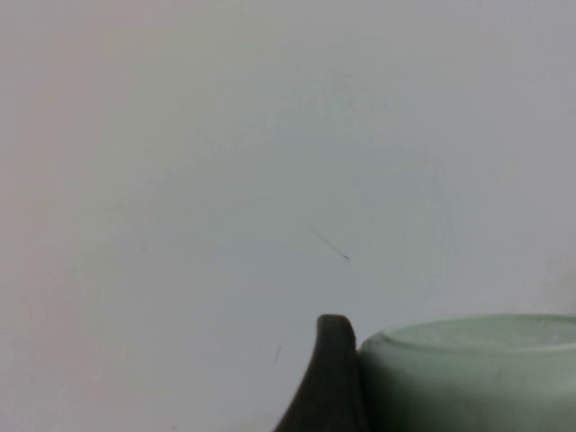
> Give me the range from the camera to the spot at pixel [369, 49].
64.2 centimeters.
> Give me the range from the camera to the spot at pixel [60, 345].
55.0 centimeters.
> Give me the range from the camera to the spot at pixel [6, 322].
51.9 centimeters.
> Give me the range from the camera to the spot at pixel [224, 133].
58.5 centimeters.
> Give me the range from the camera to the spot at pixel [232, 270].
63.1 centimeters.
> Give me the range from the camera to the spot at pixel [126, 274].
57.0 centimeters.
